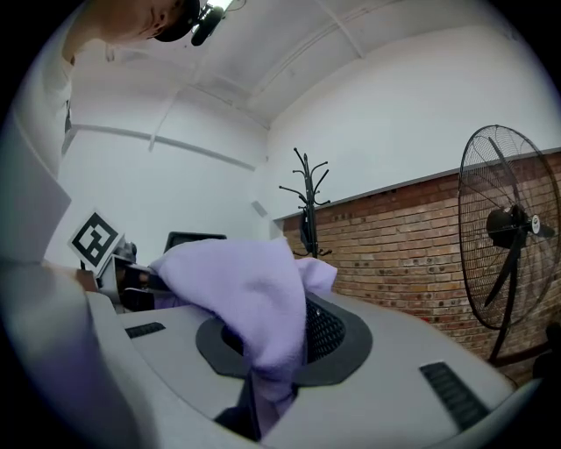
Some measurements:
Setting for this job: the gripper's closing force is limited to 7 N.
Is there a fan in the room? Yes, on the right side.
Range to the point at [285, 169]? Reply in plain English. About 149.0 centimetres from the camera.
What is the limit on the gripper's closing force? The closing force is limited to 7 N.
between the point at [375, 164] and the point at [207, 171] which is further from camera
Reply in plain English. The point at [207, 171] is farther.
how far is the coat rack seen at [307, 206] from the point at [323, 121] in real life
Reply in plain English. My estimate is 100.0 centimetres.
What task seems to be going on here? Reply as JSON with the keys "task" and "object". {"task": "handling or moving a piece of cloth", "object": "light purple cloth"}
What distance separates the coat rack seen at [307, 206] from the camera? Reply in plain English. Somewhere near 84.3 centimetres.
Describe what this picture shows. A wide-angle wrist or gripper camera view shows a light purple cloth at the gripper, with a person at the upper left, a black coat rack, a brick lower wall and a large black fan in a white room.
